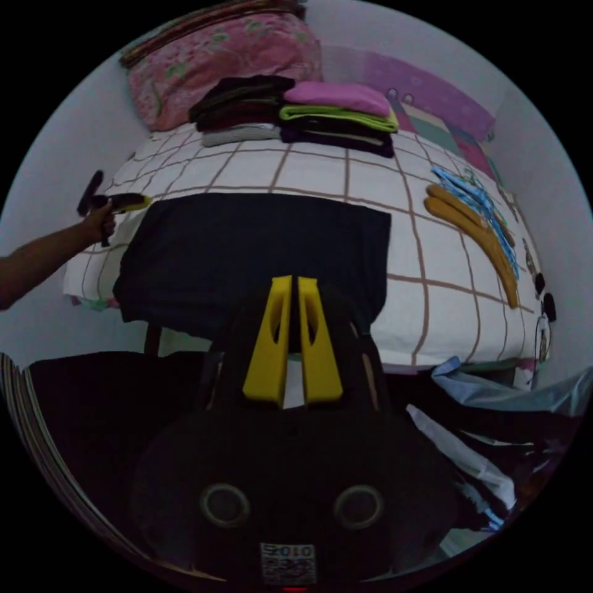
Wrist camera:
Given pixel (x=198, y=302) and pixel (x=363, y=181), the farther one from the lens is pixel (x=363, y=181).
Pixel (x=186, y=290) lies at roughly 366 mm from the camera.
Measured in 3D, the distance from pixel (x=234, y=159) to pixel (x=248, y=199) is 281 mm.
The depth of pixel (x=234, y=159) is 495 mm.
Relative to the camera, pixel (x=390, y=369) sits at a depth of 384 mm.
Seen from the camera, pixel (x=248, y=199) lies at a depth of 424 mm.
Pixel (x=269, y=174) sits 464 mm from the camera.
